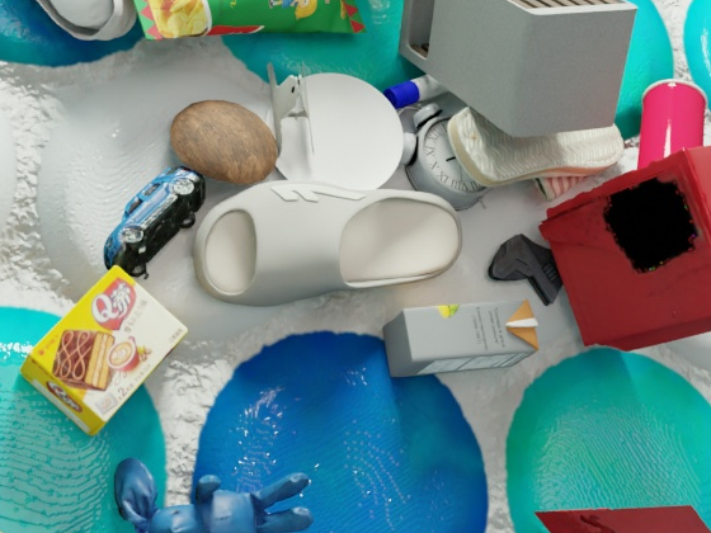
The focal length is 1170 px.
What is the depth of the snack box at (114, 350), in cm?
94.7
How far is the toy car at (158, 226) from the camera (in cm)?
101.4
